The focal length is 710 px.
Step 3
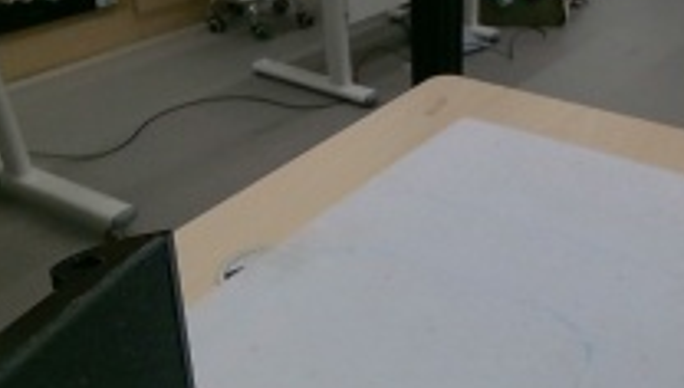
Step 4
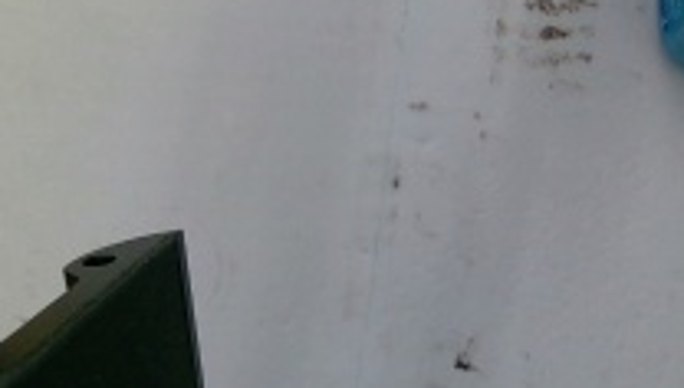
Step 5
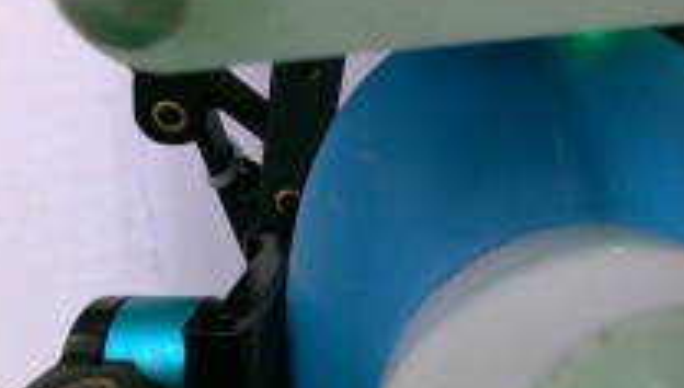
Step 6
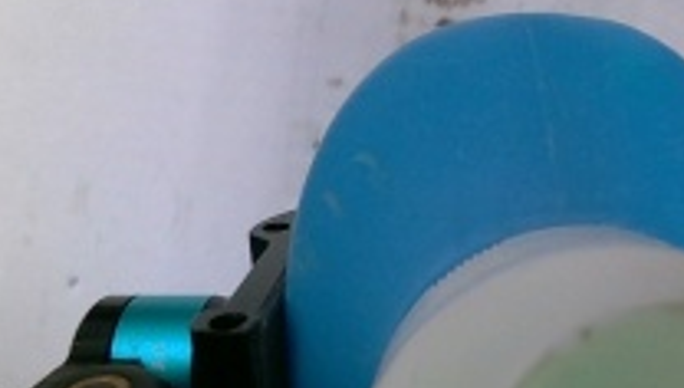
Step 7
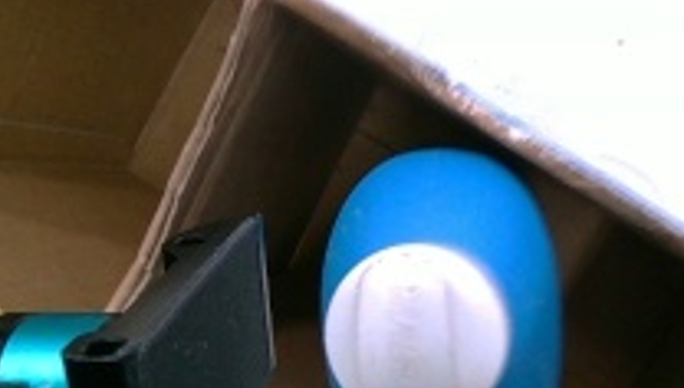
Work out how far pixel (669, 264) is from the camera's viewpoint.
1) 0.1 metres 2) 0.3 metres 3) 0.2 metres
2)

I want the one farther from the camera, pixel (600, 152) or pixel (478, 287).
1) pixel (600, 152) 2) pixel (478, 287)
1)

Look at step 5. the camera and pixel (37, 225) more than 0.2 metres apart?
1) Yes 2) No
1)

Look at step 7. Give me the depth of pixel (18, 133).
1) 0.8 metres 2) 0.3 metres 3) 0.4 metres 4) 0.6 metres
2)

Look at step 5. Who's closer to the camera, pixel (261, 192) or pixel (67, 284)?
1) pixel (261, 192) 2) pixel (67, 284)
1)

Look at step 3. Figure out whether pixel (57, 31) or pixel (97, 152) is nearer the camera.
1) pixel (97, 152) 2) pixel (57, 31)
1)

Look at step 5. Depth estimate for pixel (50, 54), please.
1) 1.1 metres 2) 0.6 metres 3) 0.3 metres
3)

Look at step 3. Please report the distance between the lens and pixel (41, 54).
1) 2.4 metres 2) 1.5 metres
1)

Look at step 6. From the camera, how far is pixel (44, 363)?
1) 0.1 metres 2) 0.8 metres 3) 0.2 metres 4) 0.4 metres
4)

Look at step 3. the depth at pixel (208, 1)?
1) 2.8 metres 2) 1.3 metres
1)

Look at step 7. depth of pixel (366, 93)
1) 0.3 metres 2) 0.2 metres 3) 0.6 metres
1)

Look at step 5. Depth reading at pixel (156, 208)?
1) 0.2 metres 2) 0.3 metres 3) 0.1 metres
2)

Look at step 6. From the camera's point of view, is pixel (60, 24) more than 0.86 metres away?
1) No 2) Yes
1)

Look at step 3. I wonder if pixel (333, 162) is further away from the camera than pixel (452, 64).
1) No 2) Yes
1)

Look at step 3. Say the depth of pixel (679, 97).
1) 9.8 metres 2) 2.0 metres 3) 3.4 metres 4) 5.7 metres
2)

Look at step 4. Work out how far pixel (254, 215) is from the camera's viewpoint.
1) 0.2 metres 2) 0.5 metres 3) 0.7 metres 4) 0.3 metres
4)

